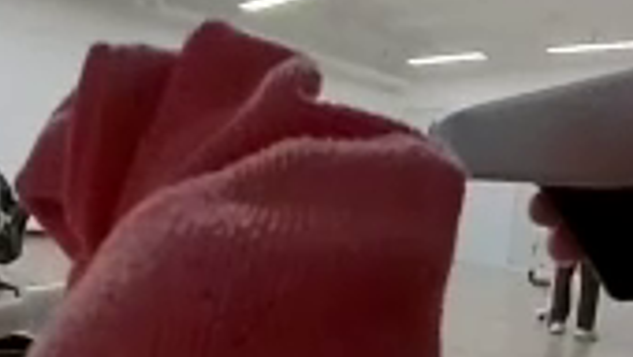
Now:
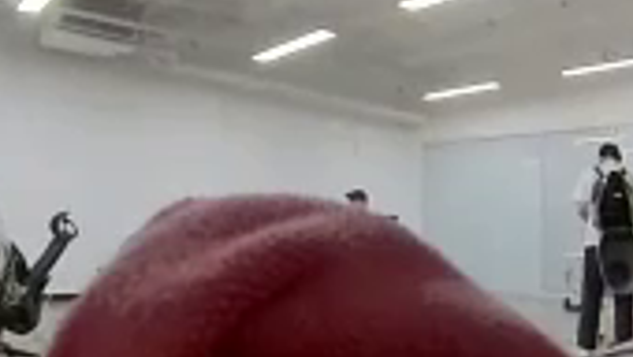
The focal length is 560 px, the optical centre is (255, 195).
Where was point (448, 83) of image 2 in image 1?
[434, 50]
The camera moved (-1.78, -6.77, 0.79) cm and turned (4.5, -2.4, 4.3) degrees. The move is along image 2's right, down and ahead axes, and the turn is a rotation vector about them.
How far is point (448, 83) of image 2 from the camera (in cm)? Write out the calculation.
Match in image 1: (434, 50)
Lens distortion: too large to triangulate
Depth: about 590.8 cm
